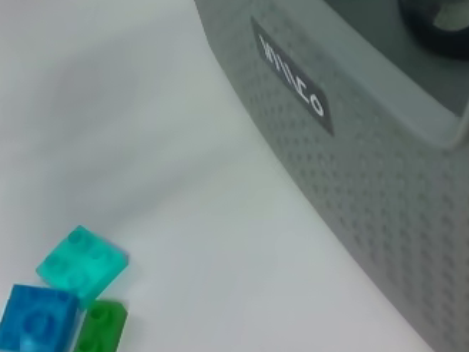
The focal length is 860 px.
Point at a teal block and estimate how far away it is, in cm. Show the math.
Pixel: (83, 261)
Edges: (60, 289), (105, 241)
Size in pixels = sqrt((105 - 60)^2 + (289 - 241)^2) = 66 px
Real size ≈ 3.0 cm
Distance = focal length * real size / size in pixels = 860 * 3.0 / 66 = 39.1 cm
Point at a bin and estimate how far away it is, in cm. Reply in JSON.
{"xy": [349, 140], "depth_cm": 29.0}
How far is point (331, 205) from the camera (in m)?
0.357
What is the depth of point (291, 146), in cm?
37.2
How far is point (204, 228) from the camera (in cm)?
40.7
